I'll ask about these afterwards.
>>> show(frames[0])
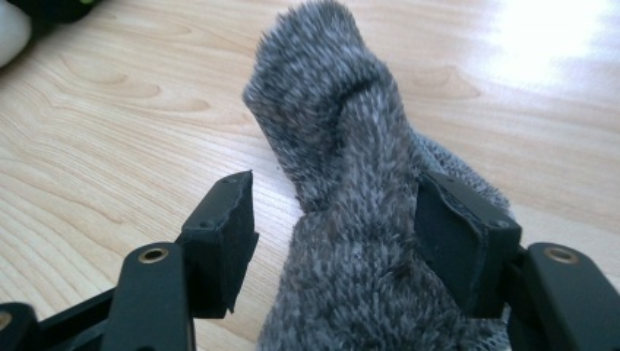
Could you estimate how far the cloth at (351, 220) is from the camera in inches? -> Estimated at 3.5 inches.
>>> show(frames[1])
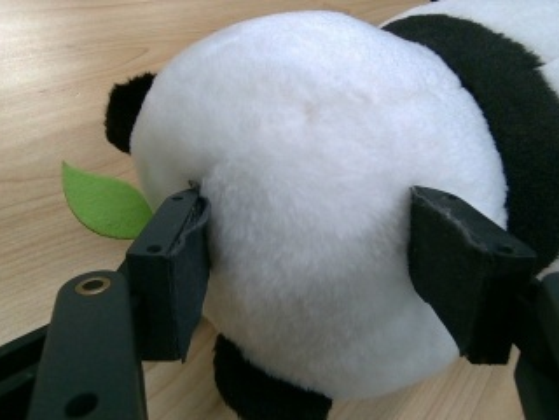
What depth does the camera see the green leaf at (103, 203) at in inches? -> 6.8 inches or so.
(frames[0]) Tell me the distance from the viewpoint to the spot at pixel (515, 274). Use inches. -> Close to 2.6 inches.
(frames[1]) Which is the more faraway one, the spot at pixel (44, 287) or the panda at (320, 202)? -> The spot at pixel (44, 287) is the farther one.
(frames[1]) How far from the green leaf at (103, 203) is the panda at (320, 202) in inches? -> About 4.6 inches.
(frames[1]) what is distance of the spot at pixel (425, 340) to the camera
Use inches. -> Roughly 3.9 inches.
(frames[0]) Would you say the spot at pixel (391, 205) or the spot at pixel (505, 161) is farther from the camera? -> The spot at pixel (505, 161) is deeper.
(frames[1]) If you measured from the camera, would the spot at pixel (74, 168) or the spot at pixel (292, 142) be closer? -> That would be the spot at pixel (292, 142).
